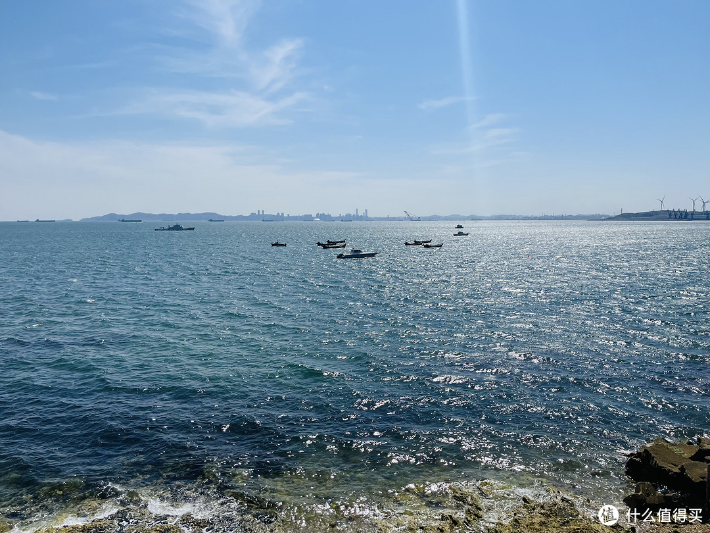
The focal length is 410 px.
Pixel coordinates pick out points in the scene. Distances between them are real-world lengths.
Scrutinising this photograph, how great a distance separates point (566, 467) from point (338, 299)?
4366 centimetres

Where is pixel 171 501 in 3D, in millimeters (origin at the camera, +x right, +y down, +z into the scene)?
(-7947, 10173, 18000)

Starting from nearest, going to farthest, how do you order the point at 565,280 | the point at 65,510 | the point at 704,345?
the point at 65,510 < the point at 704,345 < the point at 565,280

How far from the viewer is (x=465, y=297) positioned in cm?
6259

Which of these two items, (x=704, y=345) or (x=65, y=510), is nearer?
(x=65, y=510)

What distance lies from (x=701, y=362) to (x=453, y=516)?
30.4 metres

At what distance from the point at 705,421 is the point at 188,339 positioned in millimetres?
41175

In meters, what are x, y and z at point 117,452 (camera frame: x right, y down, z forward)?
(-12.58, 9.83, 21.95)

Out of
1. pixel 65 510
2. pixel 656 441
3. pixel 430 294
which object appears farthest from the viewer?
pixel 430 294

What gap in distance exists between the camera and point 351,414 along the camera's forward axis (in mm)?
26312

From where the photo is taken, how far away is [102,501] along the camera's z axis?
1800 cm

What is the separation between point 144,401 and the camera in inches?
1107

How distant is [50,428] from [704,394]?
41.9m

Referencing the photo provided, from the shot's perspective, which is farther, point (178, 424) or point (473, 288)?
point (473, 288)

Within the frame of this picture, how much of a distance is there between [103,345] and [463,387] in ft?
109

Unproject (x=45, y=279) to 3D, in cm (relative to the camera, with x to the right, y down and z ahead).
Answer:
(-5896, 244, 7888)

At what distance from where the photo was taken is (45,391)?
29312 millimetres

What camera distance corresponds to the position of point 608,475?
19906 millimetres

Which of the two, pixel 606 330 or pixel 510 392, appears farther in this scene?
pixel 606 330

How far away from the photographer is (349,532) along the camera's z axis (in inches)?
636

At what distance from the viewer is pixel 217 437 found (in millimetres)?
23547

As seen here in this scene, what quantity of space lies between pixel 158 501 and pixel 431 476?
1239 cm

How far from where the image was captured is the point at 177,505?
58.0 feet
